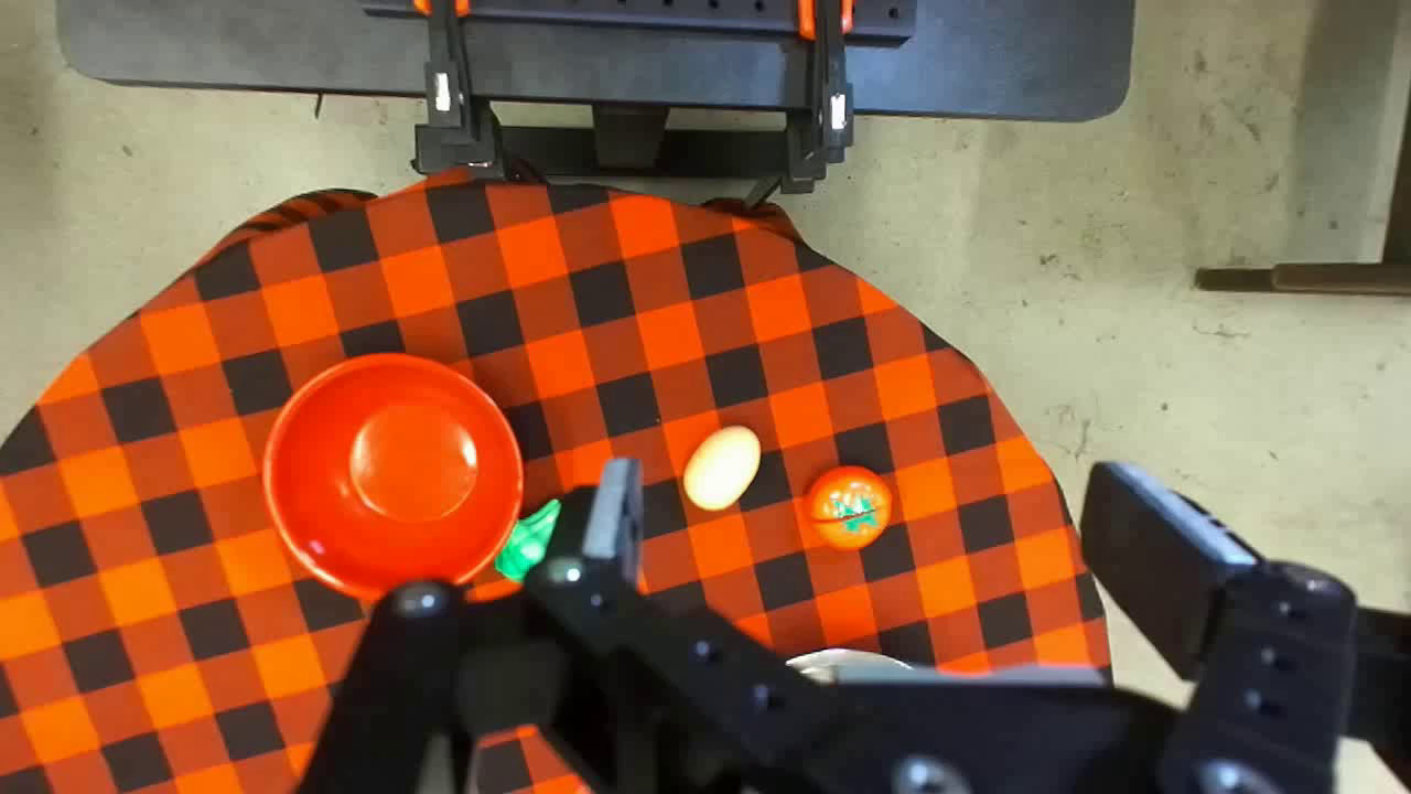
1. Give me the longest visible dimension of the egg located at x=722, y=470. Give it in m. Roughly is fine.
0.07 m
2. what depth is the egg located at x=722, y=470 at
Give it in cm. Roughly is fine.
57 cm
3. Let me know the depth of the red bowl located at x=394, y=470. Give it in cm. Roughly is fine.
58 cm
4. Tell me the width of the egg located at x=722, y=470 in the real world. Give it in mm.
46 mm
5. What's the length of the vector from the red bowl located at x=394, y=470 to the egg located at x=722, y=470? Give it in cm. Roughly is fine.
23 cm
